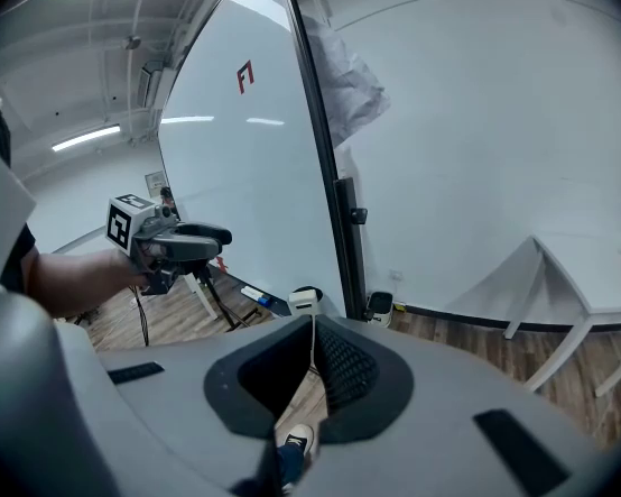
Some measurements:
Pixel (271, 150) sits 27.6 cm from the camera.
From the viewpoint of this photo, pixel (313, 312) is 34.4 cm away.
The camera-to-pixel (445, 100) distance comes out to 54.1 cm.
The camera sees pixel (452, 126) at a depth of 59.3 cm.
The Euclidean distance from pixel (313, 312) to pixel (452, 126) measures 108.7 cm.
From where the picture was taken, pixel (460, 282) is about 93.8 cm away.
